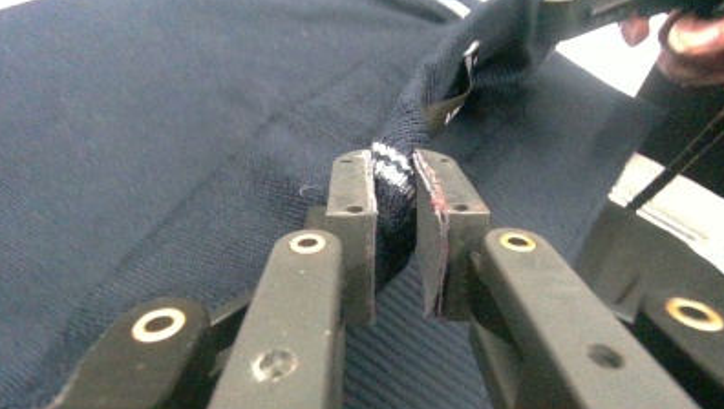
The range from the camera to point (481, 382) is 14 centimeters.
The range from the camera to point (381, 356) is 15 centimeters.
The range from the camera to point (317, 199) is 19 centimeters.
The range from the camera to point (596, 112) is 26 centimeters.
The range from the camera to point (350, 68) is 26 centimeters.
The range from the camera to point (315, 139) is 21 centimeters.
